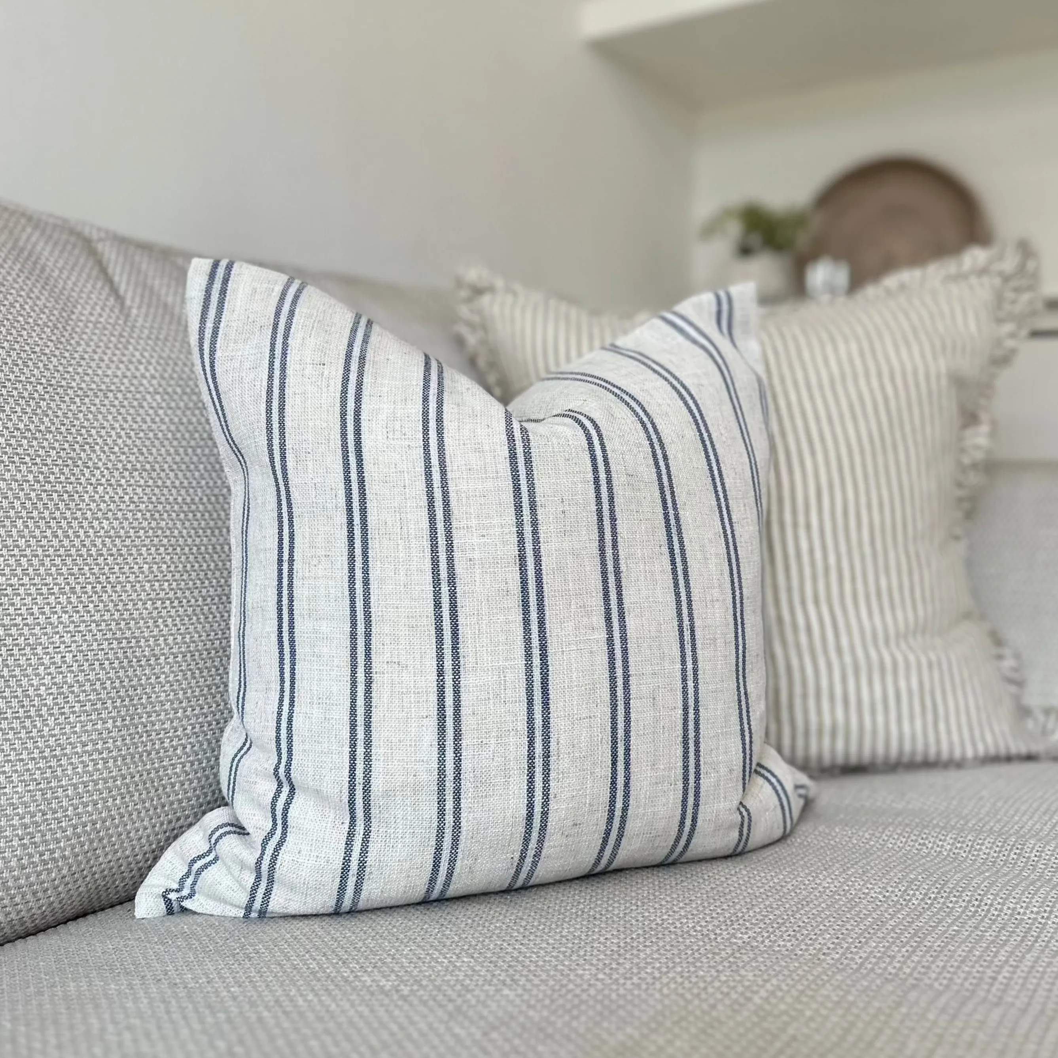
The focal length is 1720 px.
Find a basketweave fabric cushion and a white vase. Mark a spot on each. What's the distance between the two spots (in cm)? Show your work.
Basketweave fabric cushion: at (480, 610), depth ≈ 137.4 cm
White vase: at (765, 274), depth ≈ 286.1 cm
Gap in the image plane ≈ 65.3 cm
Depth gap = 286.1 - 137.4 = 148.7 cm
Distance = √(gap in the image plane² + depth gap²) = √(65.3² + 148.7²) = 162.4 cm
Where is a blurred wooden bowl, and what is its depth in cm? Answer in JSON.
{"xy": [893, 219], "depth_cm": 292.9}
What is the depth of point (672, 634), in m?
1.435
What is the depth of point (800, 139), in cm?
307.6
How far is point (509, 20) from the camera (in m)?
2.561
